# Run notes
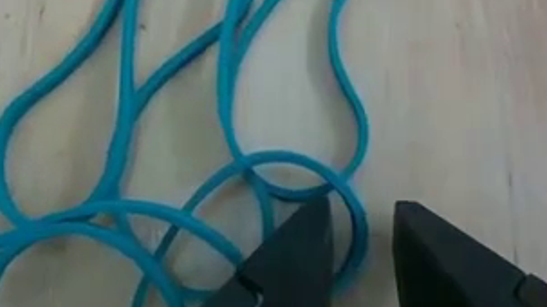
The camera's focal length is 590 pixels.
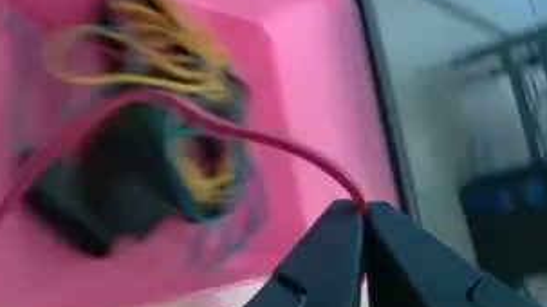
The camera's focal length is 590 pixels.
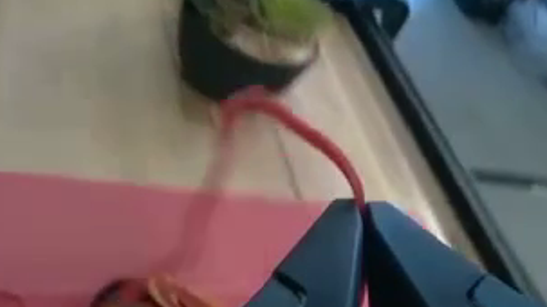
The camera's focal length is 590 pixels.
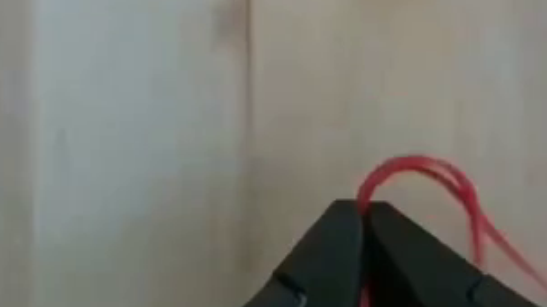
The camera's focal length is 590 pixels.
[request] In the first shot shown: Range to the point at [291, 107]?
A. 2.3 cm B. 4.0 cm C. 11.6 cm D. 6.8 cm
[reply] C.
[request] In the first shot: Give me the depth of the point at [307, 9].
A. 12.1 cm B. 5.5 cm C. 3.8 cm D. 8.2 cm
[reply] A.
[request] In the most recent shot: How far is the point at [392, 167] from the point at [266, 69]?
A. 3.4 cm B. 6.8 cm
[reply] A.
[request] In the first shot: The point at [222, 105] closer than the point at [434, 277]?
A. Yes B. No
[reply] B.
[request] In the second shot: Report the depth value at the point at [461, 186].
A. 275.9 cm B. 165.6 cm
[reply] A.
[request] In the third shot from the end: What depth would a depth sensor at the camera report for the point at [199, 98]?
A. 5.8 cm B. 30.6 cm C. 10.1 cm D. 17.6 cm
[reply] B.
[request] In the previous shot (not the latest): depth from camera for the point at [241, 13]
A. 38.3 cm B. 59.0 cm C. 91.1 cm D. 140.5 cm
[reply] A.
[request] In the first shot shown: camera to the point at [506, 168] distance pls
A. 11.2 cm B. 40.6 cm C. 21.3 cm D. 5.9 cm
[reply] A.
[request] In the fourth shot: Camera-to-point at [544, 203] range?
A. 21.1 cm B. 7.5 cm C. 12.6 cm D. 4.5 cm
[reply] C.
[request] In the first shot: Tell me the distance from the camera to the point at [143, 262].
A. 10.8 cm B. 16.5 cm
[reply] A.
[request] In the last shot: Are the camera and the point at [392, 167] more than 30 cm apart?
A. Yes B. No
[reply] B.
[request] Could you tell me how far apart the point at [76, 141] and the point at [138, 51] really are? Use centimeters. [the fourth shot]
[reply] 2.2 cm.
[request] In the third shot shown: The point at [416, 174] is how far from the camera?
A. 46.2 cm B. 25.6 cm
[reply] A.
